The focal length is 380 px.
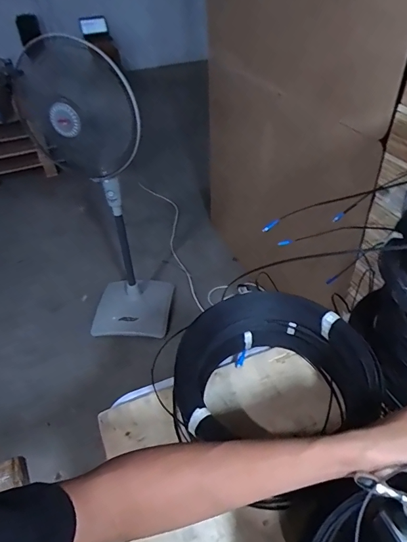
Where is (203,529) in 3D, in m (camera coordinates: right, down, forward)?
(0.000, 0.376, 0.555)

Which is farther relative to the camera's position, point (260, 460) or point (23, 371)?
point (23, 371)

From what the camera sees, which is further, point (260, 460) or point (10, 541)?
point (260, 460)

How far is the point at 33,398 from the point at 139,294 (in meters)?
0.666

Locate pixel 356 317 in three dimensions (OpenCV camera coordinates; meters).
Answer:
(0.318, 0.096, 0.792)

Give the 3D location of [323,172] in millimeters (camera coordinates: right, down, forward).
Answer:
(679, -557, 2153)

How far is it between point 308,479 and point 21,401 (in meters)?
1.624

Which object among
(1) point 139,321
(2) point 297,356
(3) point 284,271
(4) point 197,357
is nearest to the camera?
(4) point 197,357

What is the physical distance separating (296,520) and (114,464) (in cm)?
33.1

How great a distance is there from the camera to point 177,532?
54.9cm

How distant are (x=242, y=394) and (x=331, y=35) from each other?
64.89 inches

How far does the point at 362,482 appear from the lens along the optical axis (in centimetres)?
34.6

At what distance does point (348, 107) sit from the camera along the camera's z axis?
185.4 centimetres

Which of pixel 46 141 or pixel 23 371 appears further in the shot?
pixel 46 141

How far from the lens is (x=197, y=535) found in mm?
552

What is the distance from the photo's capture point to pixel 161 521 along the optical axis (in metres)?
0.363

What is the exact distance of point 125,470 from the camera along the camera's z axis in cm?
36.1

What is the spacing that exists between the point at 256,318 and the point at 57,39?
3.220 feet

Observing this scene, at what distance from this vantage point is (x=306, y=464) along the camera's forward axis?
0.356 m

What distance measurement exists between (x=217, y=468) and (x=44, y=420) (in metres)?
1.487

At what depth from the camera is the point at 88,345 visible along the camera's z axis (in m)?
1.846

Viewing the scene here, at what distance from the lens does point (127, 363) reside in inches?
69.44

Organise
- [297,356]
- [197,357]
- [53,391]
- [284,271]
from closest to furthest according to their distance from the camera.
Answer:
[197,357] → [297,356] → [284,271] → [53,391]
